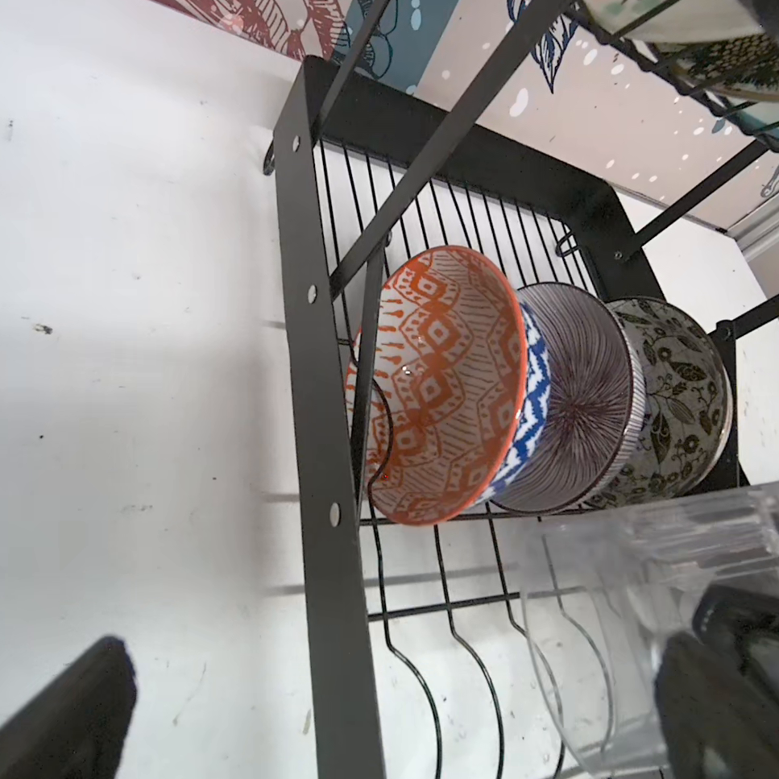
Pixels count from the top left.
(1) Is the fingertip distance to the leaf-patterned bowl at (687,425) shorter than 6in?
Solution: No
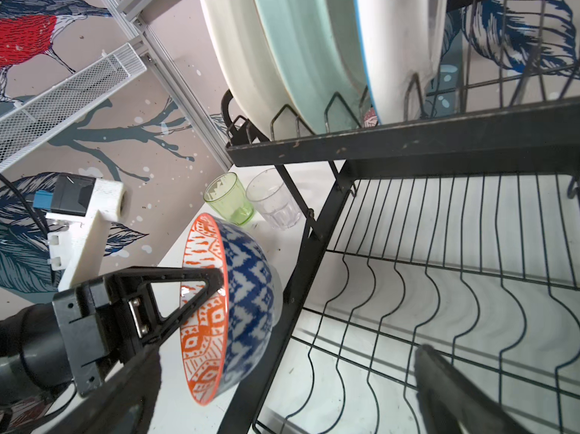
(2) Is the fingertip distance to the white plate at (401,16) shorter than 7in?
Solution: Yes
